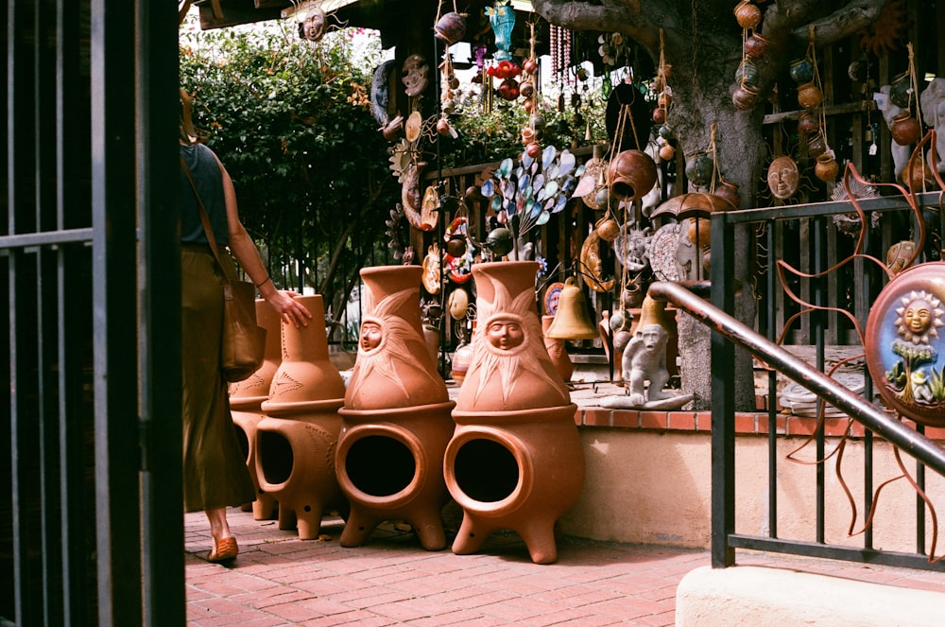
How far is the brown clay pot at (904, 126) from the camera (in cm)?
579.3
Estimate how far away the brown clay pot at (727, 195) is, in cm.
523.4
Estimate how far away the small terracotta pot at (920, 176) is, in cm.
572.7
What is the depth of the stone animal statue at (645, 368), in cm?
509.4
